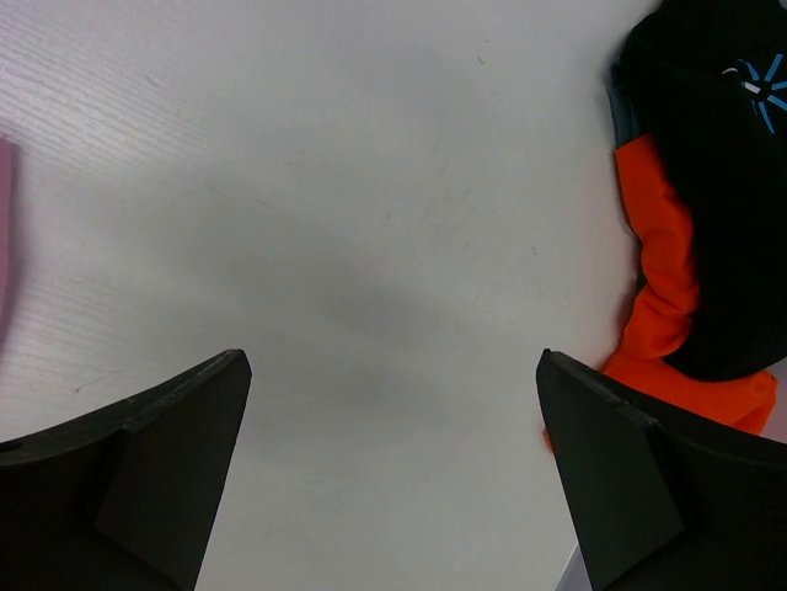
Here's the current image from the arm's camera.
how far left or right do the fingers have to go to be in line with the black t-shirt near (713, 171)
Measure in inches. Something like 7.4 inches to the right.
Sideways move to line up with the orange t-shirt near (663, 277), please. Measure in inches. 7.3 inches to the right, approximately.
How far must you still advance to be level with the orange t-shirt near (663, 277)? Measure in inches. 5.6 inches or so.
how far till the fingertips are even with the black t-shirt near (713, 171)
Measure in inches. Still 6.1 inches.
